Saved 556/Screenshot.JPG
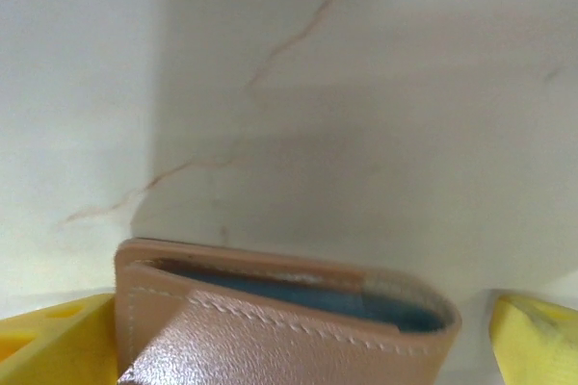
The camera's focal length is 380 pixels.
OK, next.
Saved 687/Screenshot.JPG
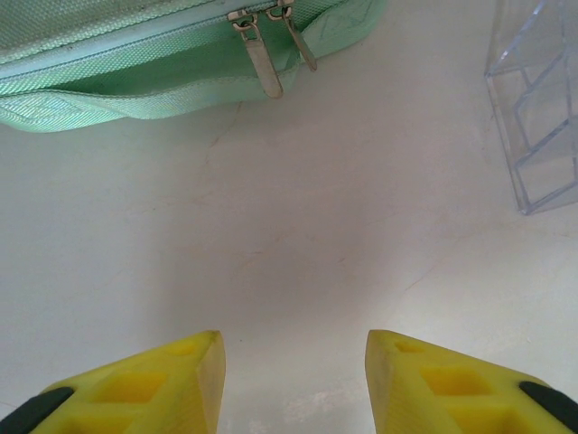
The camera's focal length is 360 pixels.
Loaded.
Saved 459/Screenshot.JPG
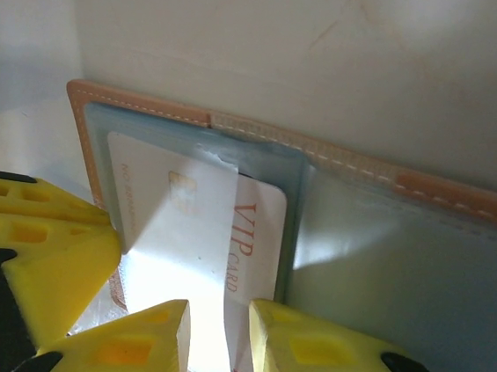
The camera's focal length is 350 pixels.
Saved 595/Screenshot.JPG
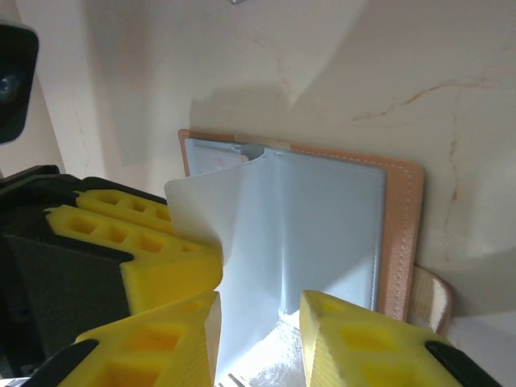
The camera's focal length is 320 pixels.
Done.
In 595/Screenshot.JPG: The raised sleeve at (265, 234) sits 58 mm from the gripper's fingertips.
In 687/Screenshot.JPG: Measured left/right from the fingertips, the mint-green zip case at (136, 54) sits 66 mm left.
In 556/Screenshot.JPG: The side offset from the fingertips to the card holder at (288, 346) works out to 5 mm left.
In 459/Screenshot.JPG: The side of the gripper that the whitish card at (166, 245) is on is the left.
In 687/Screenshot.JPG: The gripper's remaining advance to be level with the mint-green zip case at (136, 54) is 92 mm.
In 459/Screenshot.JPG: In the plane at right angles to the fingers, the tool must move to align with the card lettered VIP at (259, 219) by 8 mm right and 31 mm up.
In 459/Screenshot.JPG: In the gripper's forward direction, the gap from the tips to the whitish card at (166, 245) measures 18 mm.
